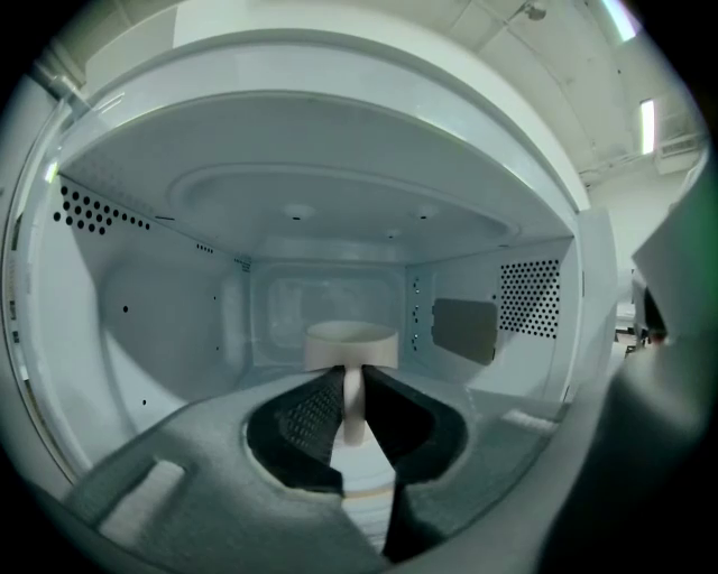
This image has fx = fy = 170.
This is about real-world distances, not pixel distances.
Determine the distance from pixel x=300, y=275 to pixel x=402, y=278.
185mm
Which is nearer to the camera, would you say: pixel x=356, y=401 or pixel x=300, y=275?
pixel x=356, y=401
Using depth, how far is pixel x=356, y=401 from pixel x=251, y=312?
228mm
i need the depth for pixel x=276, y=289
264mm
